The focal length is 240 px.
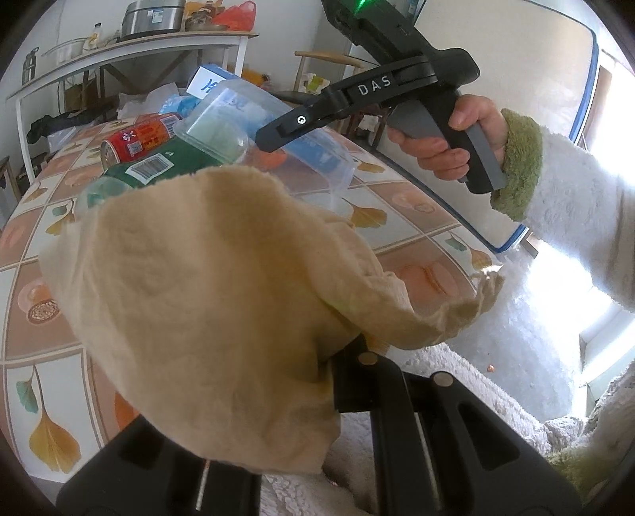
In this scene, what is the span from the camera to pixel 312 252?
0.309 ft

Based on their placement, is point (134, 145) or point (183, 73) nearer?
point (134, 145)

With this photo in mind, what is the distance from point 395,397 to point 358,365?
0.02m

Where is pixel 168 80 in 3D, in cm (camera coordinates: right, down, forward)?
(-123.2, -141.4, 131.2)

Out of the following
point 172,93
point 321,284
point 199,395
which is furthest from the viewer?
point 172,93

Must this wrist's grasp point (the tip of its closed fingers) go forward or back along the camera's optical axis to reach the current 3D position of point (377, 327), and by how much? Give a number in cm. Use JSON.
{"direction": "back", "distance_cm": 3.7}

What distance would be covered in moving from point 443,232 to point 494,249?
139.0 cm

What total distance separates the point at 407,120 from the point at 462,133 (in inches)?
1.82

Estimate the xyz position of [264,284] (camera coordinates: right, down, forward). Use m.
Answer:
(-0.021, 0.012, 0.092)

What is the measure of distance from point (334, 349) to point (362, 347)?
0.01 m

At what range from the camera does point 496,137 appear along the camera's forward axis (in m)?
0.14

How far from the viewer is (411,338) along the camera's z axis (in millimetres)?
97

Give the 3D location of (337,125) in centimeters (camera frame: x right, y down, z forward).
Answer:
(11.5, -80.9, 138.6)

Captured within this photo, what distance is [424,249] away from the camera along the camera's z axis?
0.22 m

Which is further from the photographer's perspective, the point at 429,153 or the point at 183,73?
the point at 183,73

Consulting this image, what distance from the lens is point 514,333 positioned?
31.47 inches

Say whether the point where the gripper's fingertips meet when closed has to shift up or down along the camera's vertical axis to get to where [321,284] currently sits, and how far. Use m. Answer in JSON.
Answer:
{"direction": "up", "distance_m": 0.023}

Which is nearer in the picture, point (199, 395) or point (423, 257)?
point (199, 395)

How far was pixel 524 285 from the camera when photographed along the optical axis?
107.5 cm

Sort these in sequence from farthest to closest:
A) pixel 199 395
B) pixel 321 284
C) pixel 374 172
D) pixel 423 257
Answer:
pixel 374 172 > pixel 423 257 > pixel 321 284 > pixel 199 395

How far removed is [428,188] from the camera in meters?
1.59

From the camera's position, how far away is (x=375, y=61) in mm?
1542

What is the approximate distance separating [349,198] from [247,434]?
0.24 meters

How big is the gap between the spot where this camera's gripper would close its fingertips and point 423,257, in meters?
0.13

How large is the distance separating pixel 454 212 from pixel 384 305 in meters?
1.65

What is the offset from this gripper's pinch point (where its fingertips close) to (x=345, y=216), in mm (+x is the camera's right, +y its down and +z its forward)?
(26, -71, 101)

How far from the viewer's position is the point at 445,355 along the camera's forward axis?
191 mm
